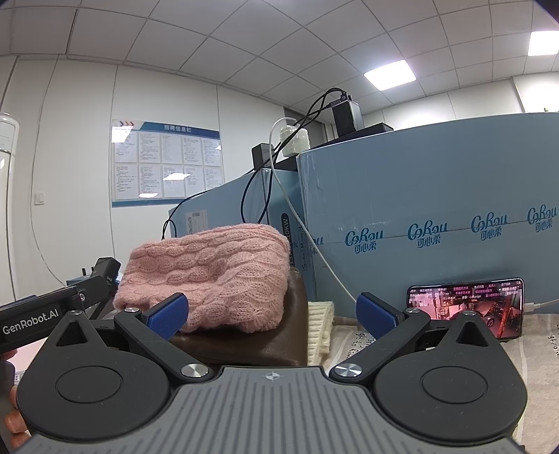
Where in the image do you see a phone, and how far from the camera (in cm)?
(465, 304), 23.4 cm

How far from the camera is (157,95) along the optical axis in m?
2.18

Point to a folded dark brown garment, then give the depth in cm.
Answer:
[252,335], 23.4 cm

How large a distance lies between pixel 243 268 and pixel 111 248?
2100mm

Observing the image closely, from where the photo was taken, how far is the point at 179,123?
2372 millimetres

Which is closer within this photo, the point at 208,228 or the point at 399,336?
the point at 399,336

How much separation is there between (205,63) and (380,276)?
2.74 metres

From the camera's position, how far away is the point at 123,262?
194.9cm

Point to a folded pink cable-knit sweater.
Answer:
(210,269)

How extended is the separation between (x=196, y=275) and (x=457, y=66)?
3625 mm

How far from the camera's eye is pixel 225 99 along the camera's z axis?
278.5cm

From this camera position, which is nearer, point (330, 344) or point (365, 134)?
point (330, 344)

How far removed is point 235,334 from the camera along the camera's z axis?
0.24 m

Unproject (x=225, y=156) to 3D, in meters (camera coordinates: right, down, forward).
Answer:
(-0.517, -0.826, 2.768)

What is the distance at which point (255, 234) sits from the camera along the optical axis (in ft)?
0.96

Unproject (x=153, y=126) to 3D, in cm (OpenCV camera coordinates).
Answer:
(-114.1, -101.4, 217.3)

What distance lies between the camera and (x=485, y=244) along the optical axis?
234 millimetres

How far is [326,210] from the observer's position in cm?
35.1

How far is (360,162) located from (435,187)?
0.343ft

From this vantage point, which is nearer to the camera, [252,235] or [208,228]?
[252,235]
